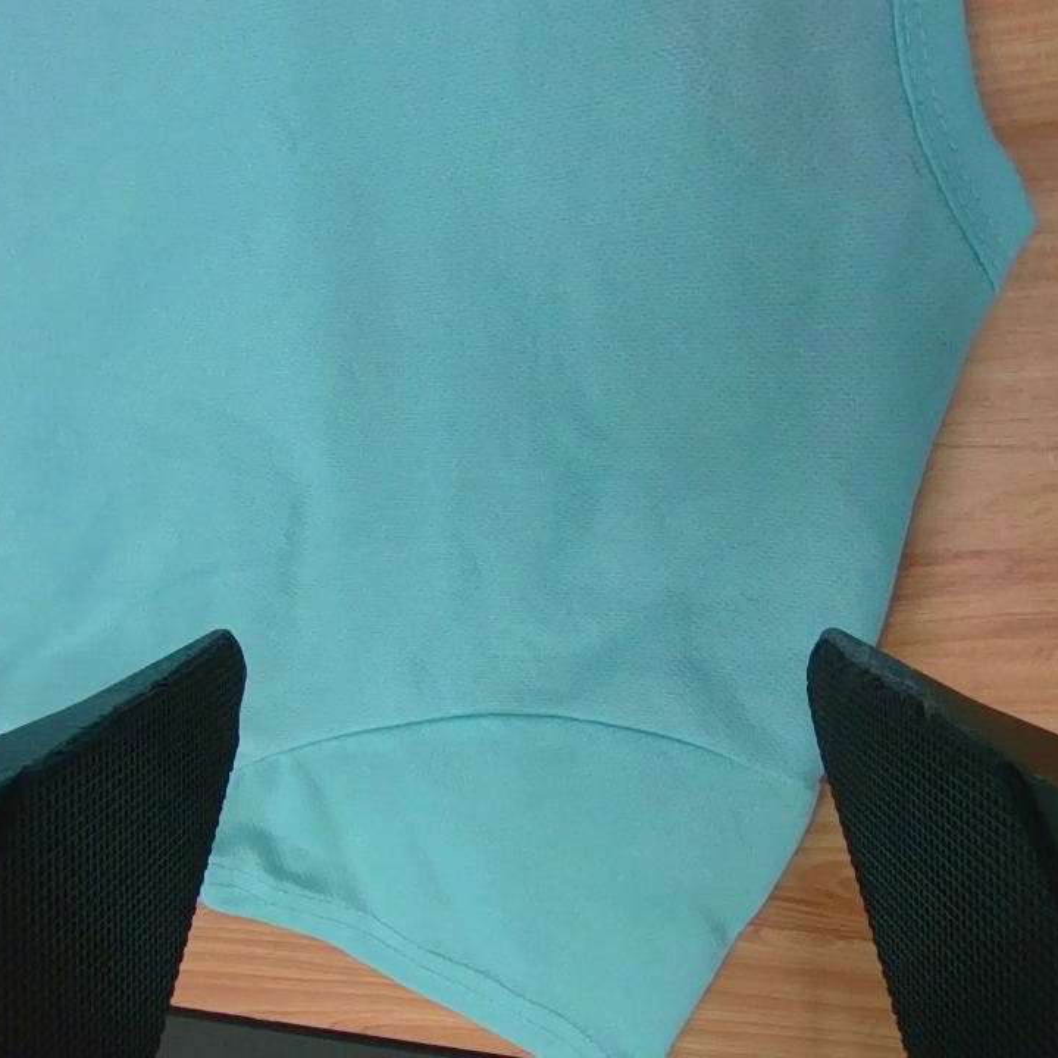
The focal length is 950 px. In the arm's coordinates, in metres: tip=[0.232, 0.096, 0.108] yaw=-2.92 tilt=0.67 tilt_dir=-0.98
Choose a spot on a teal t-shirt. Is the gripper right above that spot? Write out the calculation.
Teal t-shirt: at (373, 332)
Where the gripper would land: (641, 497)
Error right in the picture: about -0.071 m
Error up in the picture: about 0.041 m
Picture right, in the arm's axes = (cos(yaw), sin(yaw)) = (cos(-2.92), sin(-2.92)) = (-0.976, -0.220)
Picture up, in the arm's axes = (-sin(yaw), cos(yaw)) = (0.220, -0.976)
Move = error right * picture right + error up * picture up = -0.071 * (-0.976, -0.220) + 0.041 * (0.220, -0.976) = (0.078, -0.024) m
New position = tip + move = (0.232, 0.096) + (0.078, -0.024) = (0.310, 0.072) m
Distance to move = sqrt(0.078^2 + (-0.024)^2) = 0.082 m
Lined up (within 0.02 m)? 0.082 >= 0.02, so no
